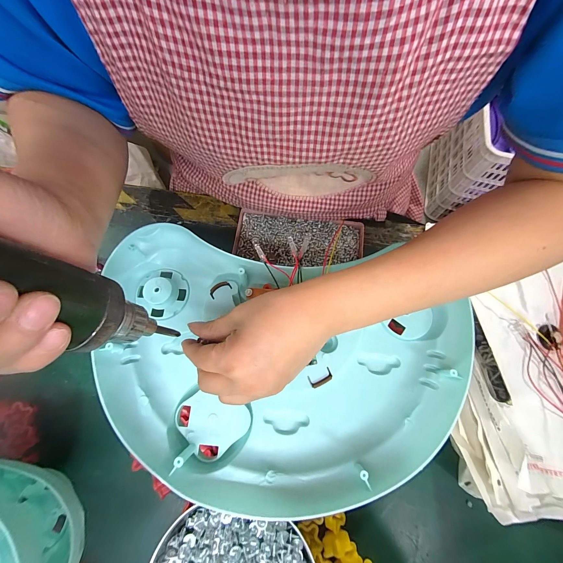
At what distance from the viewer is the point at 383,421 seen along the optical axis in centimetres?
22.7

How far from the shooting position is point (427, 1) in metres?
0.11

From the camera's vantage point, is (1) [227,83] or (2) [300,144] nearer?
(1) [227,83]

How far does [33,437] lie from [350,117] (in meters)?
0.39

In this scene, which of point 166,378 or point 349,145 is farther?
point 166,378

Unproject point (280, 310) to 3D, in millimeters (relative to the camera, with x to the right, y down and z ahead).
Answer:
(-1, 21, 180)

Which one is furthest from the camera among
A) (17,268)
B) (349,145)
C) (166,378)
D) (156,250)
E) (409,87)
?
(156,250)

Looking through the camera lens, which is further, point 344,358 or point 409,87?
point 344,358

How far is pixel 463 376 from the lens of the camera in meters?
0.22

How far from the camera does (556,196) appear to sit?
160 mm

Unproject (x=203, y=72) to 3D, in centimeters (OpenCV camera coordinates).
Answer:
(-4.4, -11.9, 14.4)

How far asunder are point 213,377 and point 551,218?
24.5 cm

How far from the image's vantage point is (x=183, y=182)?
356mm

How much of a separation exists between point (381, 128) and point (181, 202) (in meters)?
0.28

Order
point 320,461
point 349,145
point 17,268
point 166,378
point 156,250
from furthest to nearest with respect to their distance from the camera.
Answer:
point 156,250, point 166,378, point 320,461, point 349,145, point 17,268

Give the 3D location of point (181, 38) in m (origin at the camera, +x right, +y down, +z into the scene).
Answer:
(-0.053, -0.129, 0.135)

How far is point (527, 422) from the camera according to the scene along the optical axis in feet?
0.87

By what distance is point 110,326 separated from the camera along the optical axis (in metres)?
0.13

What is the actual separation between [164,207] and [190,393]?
246 millimetres

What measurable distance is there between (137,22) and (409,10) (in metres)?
0.14

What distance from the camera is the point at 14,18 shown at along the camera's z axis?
0.516ft

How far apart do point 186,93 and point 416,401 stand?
0.966ft

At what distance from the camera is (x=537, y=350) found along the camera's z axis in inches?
10.77
